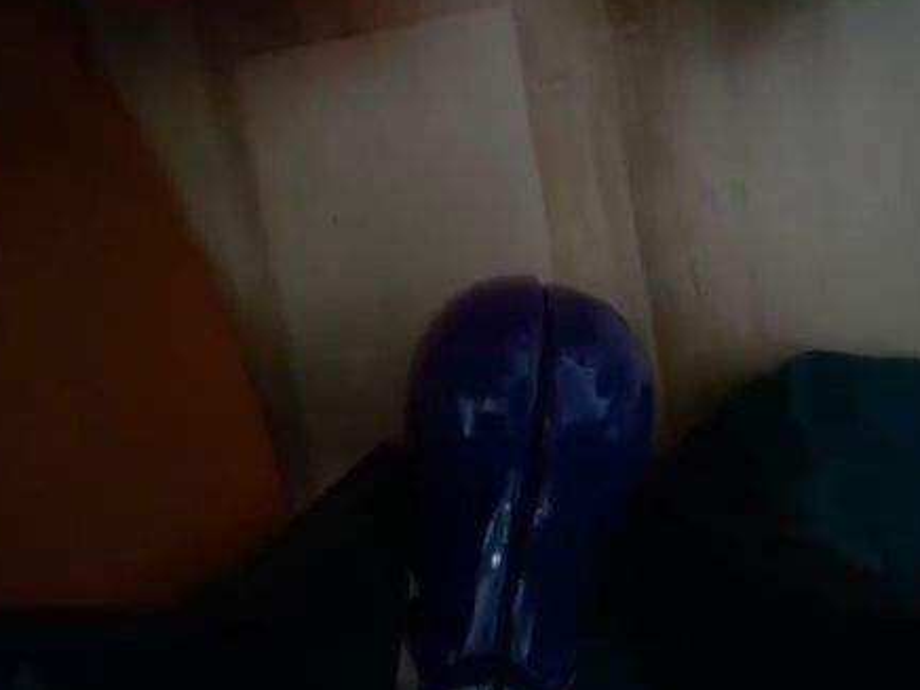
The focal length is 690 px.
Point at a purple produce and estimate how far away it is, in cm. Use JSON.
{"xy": [526, 482], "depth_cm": 7.9}
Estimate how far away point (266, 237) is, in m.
0.105
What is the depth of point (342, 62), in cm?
10.1
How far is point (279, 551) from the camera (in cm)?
6.9
